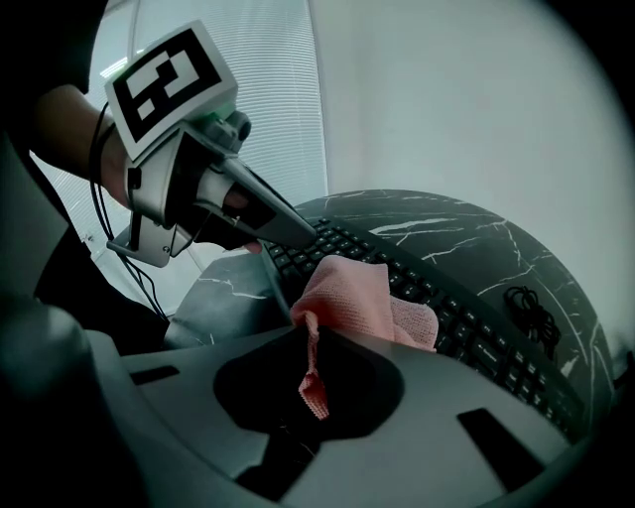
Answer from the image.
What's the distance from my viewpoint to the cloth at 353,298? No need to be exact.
11 cm

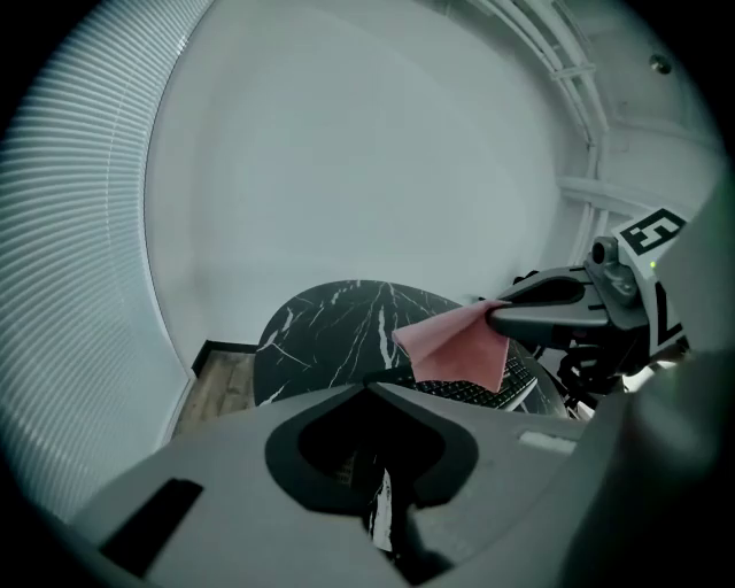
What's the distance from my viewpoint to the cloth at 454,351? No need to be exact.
17 cm

